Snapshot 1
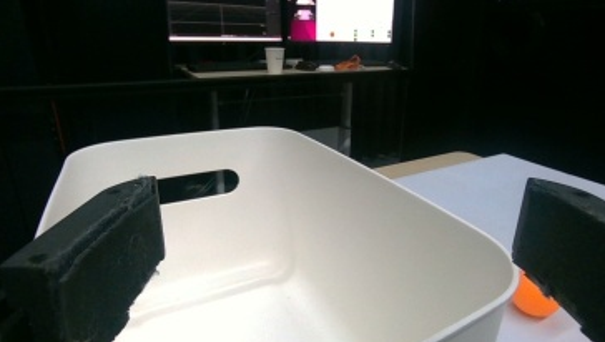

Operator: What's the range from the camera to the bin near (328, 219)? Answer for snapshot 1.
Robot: The estimated depth of the bin near (328, 219) from the camera is 30 centimetres.
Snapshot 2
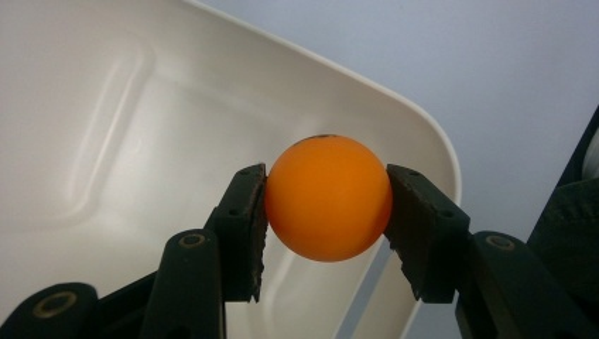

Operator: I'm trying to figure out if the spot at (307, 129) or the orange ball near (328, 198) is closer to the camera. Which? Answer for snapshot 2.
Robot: In the depth comparison of the spot at (307, 129) and the orange ball near (328, 198), the closer one is the orange ball near (328, 198).
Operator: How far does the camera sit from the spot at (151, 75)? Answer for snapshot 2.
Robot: Relative to the camera, the spot at (151, 75) sits at a depth of 26 centimetres.
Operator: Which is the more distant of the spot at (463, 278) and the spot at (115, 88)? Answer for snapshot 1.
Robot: Between the spot at (463, 278) and the spot at (115, 88), the object deeper in the scene is the spot at (115, 88).
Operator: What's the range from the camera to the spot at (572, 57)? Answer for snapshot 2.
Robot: From where the picture was taken, the spot at (572, 57) is about 24 centimetres away.
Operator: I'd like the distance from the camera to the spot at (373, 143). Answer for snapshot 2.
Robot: The spot at (373, 143) sits 26 centimetres from the camera.
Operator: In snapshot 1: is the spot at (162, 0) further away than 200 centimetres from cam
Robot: no
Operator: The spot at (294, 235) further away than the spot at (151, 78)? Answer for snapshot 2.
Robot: no
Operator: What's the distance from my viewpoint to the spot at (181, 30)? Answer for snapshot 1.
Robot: The spot at (181, 30) sits 167 centimetres from the camera.
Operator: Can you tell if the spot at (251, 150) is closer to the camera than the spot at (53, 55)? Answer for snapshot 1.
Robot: yes
